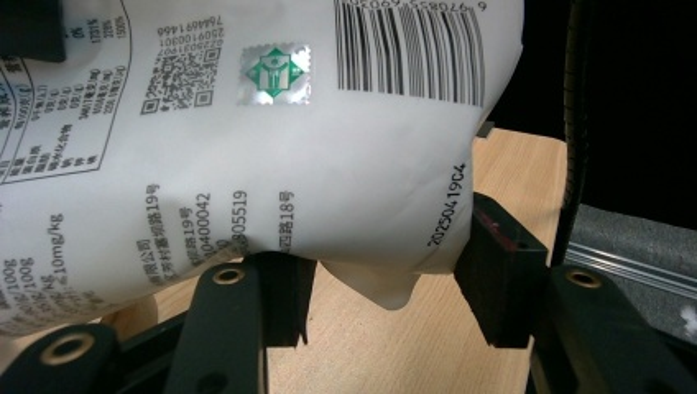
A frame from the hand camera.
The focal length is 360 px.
Q1. i need the depth for the spot at pixel [124, 196]
I need it in centimetres. No need to be exact.
A1. It's roughly 8cm from the lens.

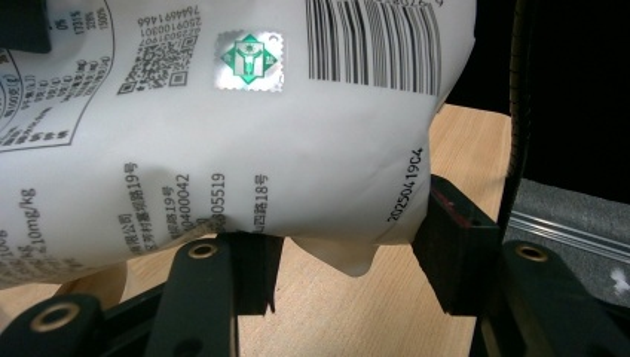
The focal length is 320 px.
Q2. i need the depth for the spot at pixel [480, 232]
I need it in centimetres. No need to be exact.
A2. It's roughly 7cm from the lens.

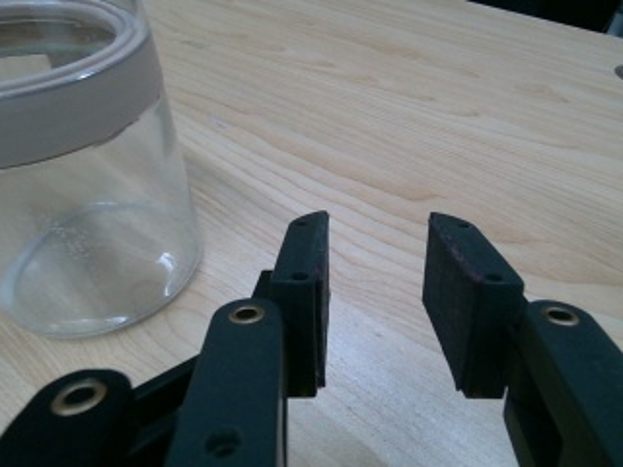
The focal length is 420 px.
Q3. i need the depth for the pale wooden worktop at [477, 127]
I need it in centimetres. No need to be exact.
A3. It's roughly 26cm from the lens.

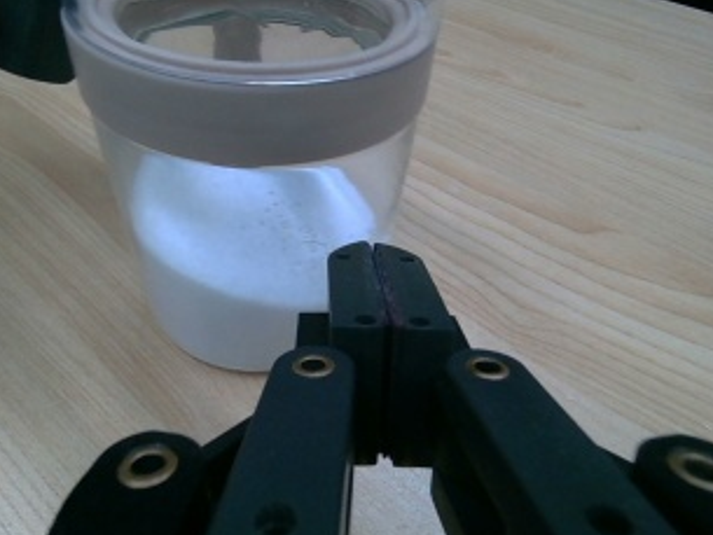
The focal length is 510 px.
Q4. i need the depth for the spot at pixel [669, 274]
I need it in centimetres. No need to be exact.
A4. It's roughly 20cm from the lens.

